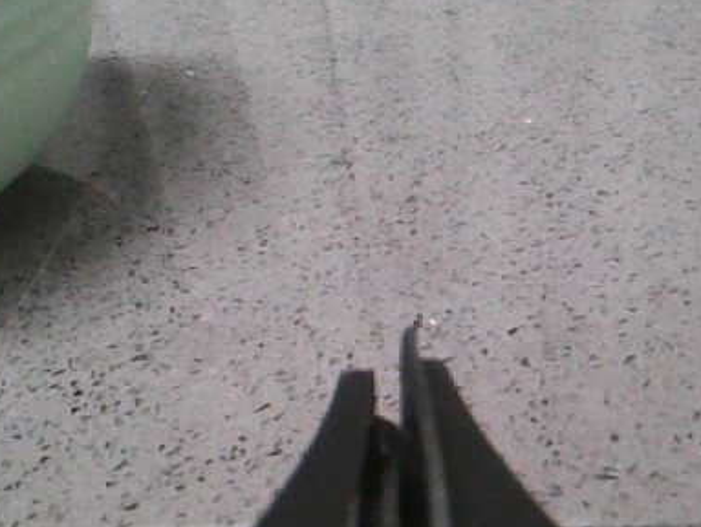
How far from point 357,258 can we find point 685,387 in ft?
0.306

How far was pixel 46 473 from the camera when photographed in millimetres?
203

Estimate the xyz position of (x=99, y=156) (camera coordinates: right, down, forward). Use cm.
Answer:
(-8.9, -3.8, 32.2)

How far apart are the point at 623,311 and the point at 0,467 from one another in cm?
14.7

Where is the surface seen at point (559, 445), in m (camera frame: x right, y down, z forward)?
(0.043, 0.037, 0.189)

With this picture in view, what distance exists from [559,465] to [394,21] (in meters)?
0.258

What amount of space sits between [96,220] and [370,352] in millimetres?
113

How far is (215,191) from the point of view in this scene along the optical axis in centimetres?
29.3

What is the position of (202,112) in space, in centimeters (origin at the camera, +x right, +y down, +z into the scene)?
(-5.7, -5.8, 34.2)

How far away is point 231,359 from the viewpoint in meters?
0.225

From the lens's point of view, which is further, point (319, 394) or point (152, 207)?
point (152, 207)

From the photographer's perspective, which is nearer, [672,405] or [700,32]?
[672,405]

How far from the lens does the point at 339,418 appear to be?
0.099 metres

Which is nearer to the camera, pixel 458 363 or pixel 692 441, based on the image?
pixel 692 441

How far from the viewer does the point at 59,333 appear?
0.242m

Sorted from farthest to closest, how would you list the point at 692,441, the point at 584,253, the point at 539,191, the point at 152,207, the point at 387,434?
1. the point at 152,207
2. the point at 539,191
3. the point at 584,253
4. the point at 692,441
5. the point at 387,434

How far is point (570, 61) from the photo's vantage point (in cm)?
33.9

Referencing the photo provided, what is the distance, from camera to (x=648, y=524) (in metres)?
0.172

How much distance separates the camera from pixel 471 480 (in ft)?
0.283

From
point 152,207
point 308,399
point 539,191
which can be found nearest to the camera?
point 308,399

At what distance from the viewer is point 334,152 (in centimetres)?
30.3

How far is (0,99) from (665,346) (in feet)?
0.583

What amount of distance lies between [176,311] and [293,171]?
0.242ft
